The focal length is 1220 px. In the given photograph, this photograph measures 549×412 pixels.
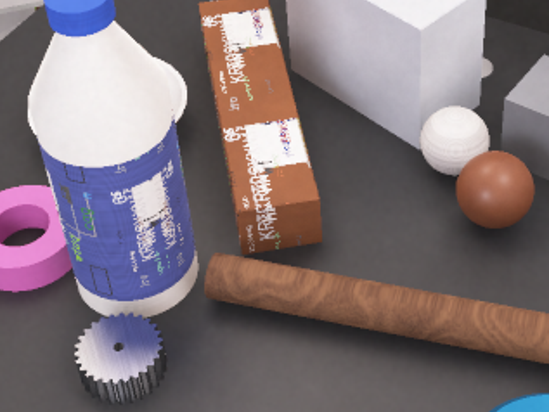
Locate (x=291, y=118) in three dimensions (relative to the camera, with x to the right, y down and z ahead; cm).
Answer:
(1.0, -5.0, 70.1)

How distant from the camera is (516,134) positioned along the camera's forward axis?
0.694m

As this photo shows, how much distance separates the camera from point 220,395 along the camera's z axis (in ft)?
2.013

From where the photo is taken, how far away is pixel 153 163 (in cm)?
58.4

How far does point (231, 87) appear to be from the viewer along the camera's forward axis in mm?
724

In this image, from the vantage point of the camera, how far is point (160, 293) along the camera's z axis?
2.110ft

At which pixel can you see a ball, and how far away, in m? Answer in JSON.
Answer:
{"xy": [452, 139], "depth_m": 0.681}

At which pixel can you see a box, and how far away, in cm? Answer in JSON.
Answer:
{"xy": [383, 26], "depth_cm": 68.5}

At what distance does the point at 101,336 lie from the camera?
2.039 ft

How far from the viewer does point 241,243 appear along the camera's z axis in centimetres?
67.0

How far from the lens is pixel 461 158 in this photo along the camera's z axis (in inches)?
26.94
